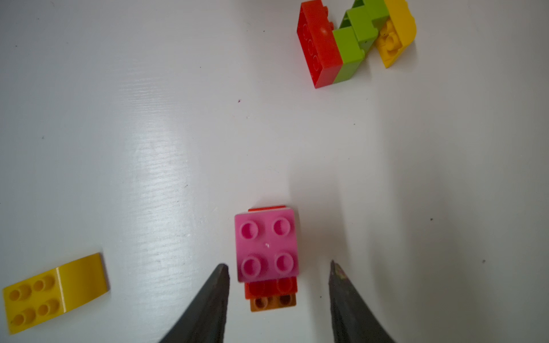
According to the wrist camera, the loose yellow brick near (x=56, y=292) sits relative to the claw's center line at 50mm down.
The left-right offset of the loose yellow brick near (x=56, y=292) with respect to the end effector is 161mm left.
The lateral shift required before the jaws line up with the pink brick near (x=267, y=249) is 6mm left.
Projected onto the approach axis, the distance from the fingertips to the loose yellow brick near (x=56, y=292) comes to 24mm.
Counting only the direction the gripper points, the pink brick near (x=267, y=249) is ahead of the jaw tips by 21mm.
